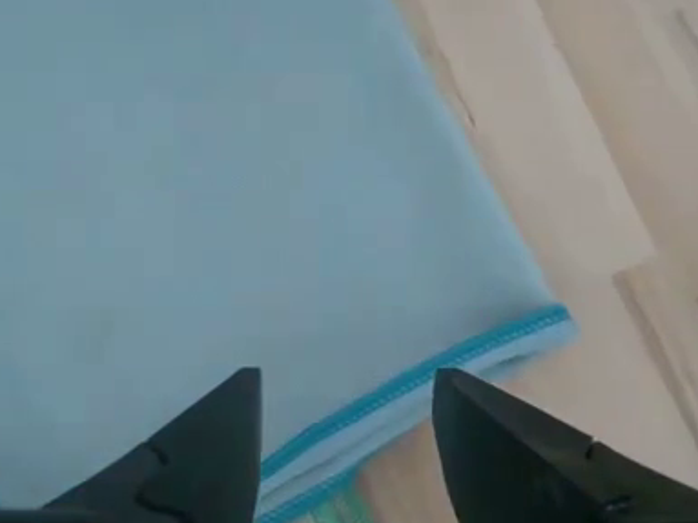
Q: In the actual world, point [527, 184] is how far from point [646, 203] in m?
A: 0.05
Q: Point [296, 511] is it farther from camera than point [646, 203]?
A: No
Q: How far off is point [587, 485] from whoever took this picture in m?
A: 0.07
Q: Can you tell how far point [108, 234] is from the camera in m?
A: 0.20
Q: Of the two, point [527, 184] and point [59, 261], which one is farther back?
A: point [527, 184]
